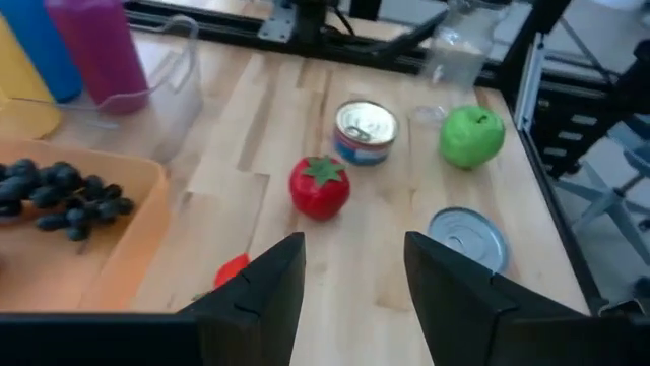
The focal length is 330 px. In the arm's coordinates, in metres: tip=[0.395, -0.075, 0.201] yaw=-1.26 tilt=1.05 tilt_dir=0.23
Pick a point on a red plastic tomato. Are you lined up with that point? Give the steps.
Red plastic tomato: at (320, 188)
Going straight down, the gripper lands: below the picture
Error right in the picture ≈ 0.003 m
Error up in the picture ≈ 0.152 m
Picture right, in the arm's axes = (cos(yaw), sin(yaw)) = (cos(-1.26), sin(-1.26)) = (0.306, -0.952)
Picture up, in the arm's axes = (-sin(yaw), cos(yaw)) = (0.952, 0.306)
Move = error right × picture right + error up × picture up = 0.003 × (0.306, -0.952) + 0.152 × (0.952, 0.306) = (0.146, 0.044) m
New position = tip + move = (0.395, -0.075) + (0.146, 0.044) = (0.541, -0.031) m
Length of the move = √(0.146² + 0.044²) = 0.152 m
Lined up (within 0.02 m)? 0.152 ≥ 0.02, so no
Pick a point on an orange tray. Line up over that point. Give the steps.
Orange tray: at (123, 239)
Going straight down, the gripper lands: below the picture
Error right in the picture ≈ -0.153 m
Error up in the picture ≈ 0.076 m
Picture right, in the arm's axes = (cos(yaw), sin(yaw)) = (cos(-1.26), sin(-1.26)) = (0.306, -0.952)
Picture up, in the arm's axes = (-sin(yaw), cos(yaw)) = (0.952, 0.306)
Move = error right × picture right + error up × picture up = -0.153 × (0.306, -0.952) + 0.076 × (0.952, 0.306) = (0.026, 0.169) m
New position = tip + move = (0.395, -0.075) + (0.026, 0.169) = (0.421, 0.094) m
Length of the move = √(0.026² + 0.169²) = 0.171 m
Lined up before the move (within 0.02 m)? 0.171 ≥ 0.02, so no
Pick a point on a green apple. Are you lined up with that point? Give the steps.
Green apple: at (472, 137)
Going straight down, the gripper lands: below the picture
Error right in the picture ≈ 0.190 m
Error up in the picture ≈ 0.250 m
Picture right, in the arm's axes = (cos(yaw), sin(yaw)) = (cos(-1.26), sin(-1.26)) = (0.306, -0.952)
Picture up, in the arm's axes = (-sin(yaw), cos(yaw)) = (0.952, 0.306)
Move = error right × picture right + error up × picture up = 0.190 × (0.306, -0.952) + 0.250 × (0.952, 0.306) = (0.296, -0.104) m
New position = tip + move = (0.395, -0.075) + (0.296, -0.104) = (0.691, -0.179) m
Length of the move = √(0.296² + (-0.104)²) = 0.314 m
Lined up (within 0.02 m)? 0.314 ≥ 0.02, so no
